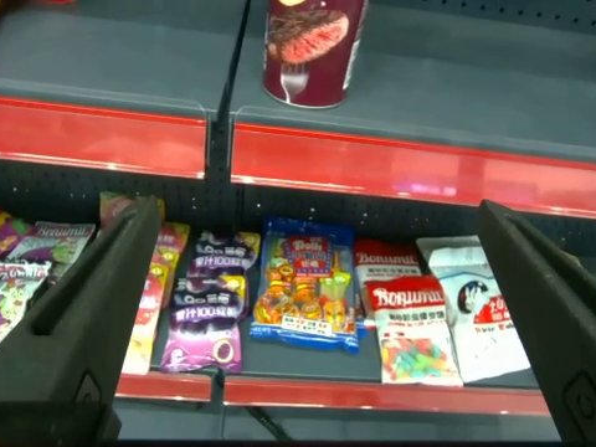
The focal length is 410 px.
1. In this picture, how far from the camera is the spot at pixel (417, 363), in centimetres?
About 60.5 cm.
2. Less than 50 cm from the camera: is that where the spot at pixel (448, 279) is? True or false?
False.
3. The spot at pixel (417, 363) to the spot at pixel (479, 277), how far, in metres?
About 0.196 m.
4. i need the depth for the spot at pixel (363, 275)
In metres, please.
About 0.699 m.
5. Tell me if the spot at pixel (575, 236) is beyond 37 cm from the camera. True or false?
True.
